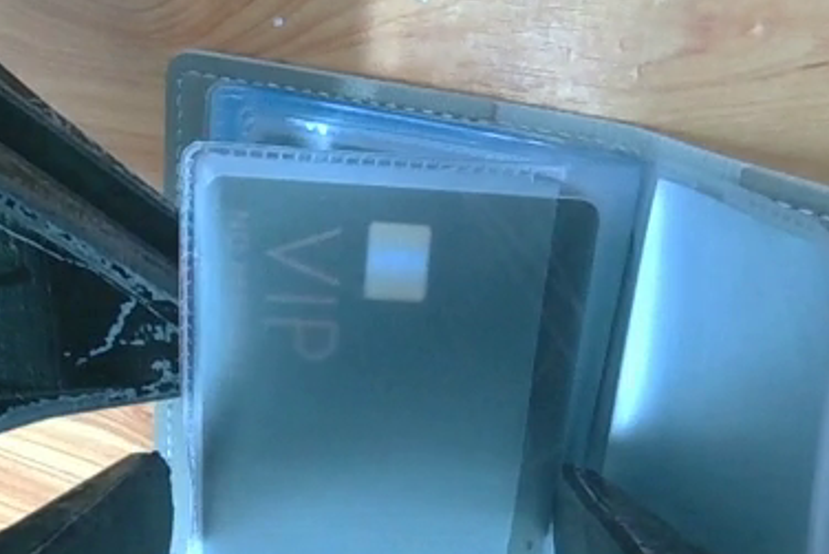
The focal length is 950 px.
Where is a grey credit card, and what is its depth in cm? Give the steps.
Pixel: (389, 277)
Edge pixels: (189, 421), (561, 446)
Apparent size = √((561 − 189)² + (446 − 421)²) = 373 px
Physical size ≈ 5.5 cm
Distance = focal length × physical size ÷ apparent size = 950 × 5.5 ÷ 373 = 14.0 cm
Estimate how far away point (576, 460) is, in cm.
14.0
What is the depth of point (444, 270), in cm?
13.1
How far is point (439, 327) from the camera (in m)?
0.134
